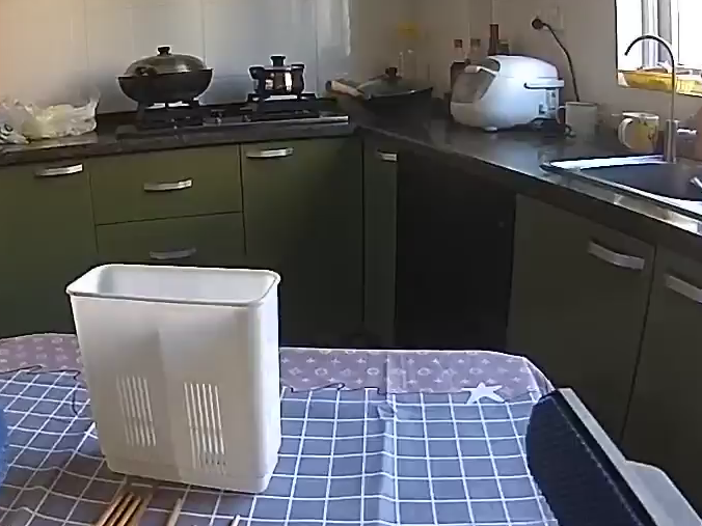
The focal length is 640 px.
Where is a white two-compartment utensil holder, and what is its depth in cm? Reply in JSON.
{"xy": [181, 358], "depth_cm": 41.9}
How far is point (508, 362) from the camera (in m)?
0.61
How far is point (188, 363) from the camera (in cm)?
41.9
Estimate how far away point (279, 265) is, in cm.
209.4
